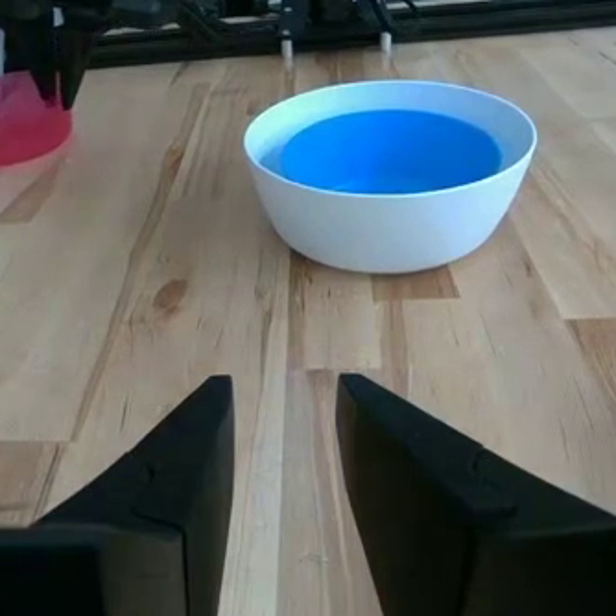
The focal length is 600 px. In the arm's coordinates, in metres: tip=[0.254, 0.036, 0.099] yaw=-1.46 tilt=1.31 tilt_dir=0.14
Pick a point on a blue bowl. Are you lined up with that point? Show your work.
Blue bowl: at (384, 150)
Where the gripper would land, going straight down: below the image
Error right in the image ≈ 0.077 m
Error up in the image ≈ 0.291 m
Image right, in the arm's axes = (cos(yaw), sin(yaw)) = (cos(-1.46), sin(-1.46)) = (0.111, -0.994)
Image up, in the arm's axes = (-sin(yaw), cos(yaw)) = (0.994, 0.111)
Move = error right * image right + error up * image up = 0.077 * (0.111, -0.994) + 0.291 * (0.994, 0.111) = (0.298, -0.044) m
Goal = tip + move = (0.254, 0.036) + (0.298, -0.044) = (0.552, -0.008) m
Length of the move = sqrt(0.298^2 + (-0.044)^2) = 0.301 m
Lined up (within 0.02 m)? 0.301 >= 0.02, so no
